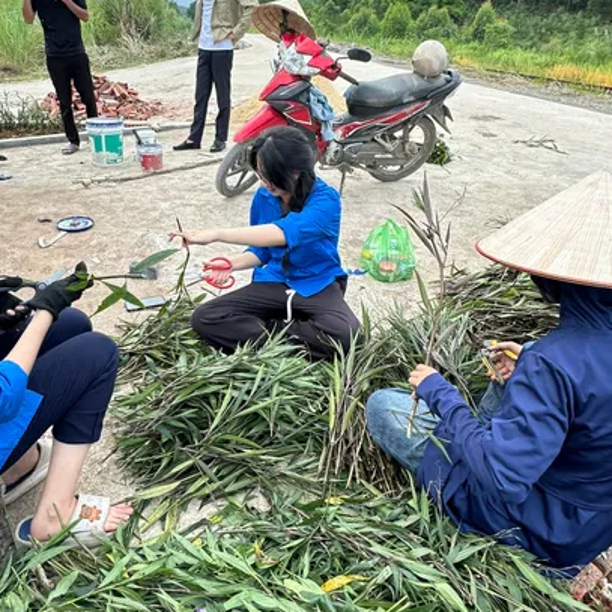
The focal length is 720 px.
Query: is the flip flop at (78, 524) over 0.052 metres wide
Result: Yes.
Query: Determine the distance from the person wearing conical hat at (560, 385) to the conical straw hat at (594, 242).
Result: Roughly 0.25 metres.
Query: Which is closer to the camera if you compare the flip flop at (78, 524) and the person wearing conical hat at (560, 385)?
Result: The person wearing conical hat.
